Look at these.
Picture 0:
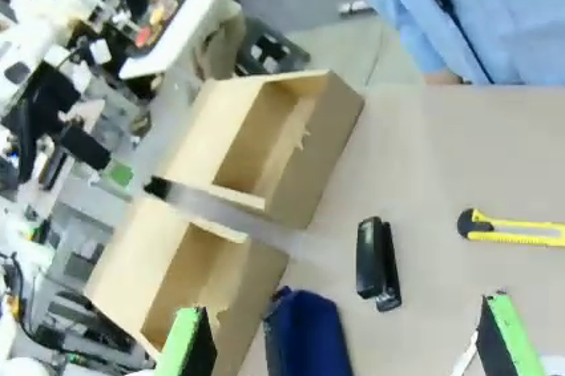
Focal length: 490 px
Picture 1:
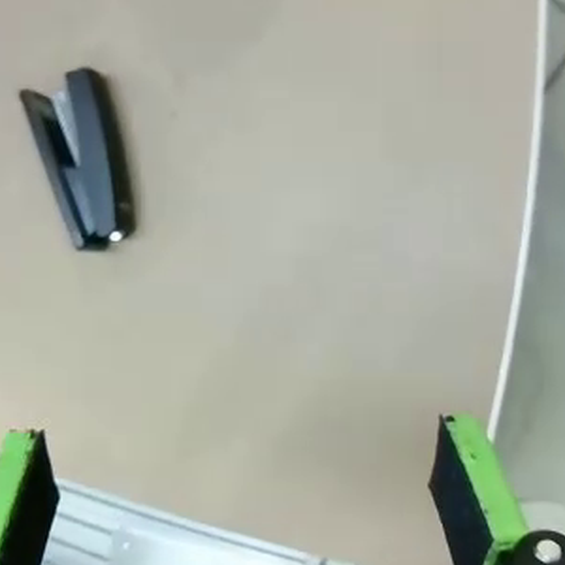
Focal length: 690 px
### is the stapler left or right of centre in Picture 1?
Left

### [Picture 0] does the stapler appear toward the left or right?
Right

